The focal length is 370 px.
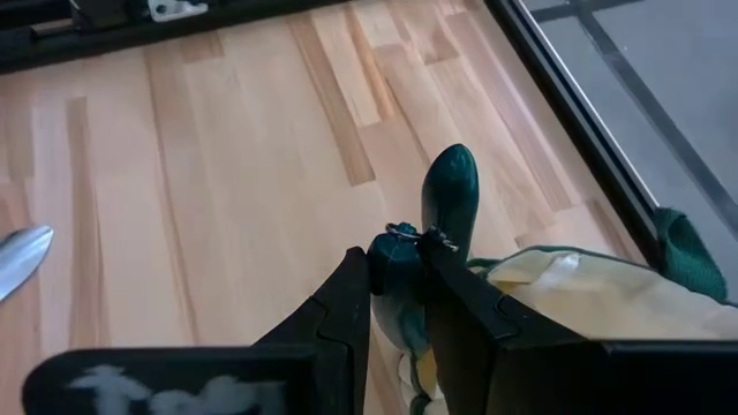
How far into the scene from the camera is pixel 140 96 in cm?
33.4

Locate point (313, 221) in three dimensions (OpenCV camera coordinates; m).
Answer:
(-0.043, 0.013, 0.300)

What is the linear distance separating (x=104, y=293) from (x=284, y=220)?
0.138 metres

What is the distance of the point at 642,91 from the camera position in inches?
57.95

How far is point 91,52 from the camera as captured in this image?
13.50 inches

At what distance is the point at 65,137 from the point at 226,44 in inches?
6.38

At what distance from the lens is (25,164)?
0.304 m

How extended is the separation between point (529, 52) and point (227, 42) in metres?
0.294

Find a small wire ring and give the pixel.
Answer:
(403, 234)

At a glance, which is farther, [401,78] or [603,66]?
[603,66]

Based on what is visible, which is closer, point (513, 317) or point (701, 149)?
point (513, 317)

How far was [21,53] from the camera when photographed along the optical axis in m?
0.325

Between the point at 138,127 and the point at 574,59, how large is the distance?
1.662 m

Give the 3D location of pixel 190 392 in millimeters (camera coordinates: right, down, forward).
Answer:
(-16, 17, 34)

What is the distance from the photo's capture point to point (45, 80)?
335 millimetres

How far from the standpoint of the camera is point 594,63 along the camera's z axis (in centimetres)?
150.9

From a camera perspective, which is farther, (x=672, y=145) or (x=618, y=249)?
(x=672, y=145)

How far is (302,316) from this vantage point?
0.220 feet
